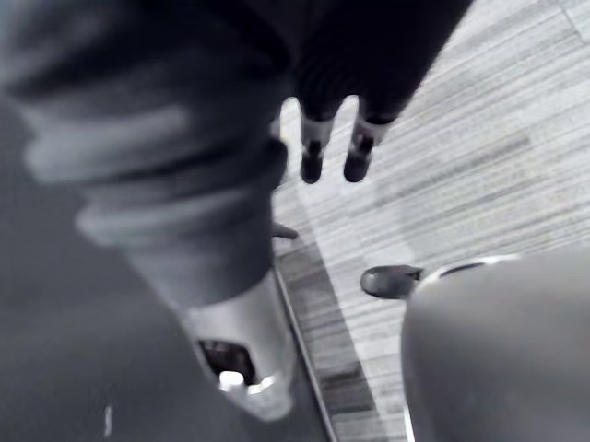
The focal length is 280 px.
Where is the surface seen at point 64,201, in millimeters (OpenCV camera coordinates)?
(-151, -19, 186)

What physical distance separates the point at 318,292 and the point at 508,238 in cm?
37.5

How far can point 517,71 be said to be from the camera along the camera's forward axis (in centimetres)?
50.5

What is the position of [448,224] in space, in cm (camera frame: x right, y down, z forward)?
(31.0, -1.1, 53.4)

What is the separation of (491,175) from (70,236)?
625 mm

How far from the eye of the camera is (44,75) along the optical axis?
0.104ft

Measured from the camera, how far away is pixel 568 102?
470mm

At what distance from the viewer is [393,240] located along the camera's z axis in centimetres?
57.3

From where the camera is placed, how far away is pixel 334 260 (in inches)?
24.53

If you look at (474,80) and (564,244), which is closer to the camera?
(564,244)

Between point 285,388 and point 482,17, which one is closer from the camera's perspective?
point 285,388

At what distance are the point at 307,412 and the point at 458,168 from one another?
0.50 meters

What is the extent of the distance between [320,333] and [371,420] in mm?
196

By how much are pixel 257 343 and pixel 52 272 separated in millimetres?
161

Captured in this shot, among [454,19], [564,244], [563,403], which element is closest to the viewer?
[454,19]

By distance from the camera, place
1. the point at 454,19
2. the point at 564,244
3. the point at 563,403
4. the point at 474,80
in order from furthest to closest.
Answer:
the point at 474,80 > the point at 564,244 > the point at 563,403 > the point at 454,19

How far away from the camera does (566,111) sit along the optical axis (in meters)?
0.47

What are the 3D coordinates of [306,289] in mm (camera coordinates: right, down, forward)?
(44, 139, 646)

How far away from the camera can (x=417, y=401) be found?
15.9 centimetres

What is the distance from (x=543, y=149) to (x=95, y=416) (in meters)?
0.69

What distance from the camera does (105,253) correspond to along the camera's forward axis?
197mm

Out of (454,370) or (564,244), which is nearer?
(454,370)

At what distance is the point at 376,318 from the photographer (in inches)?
22.74
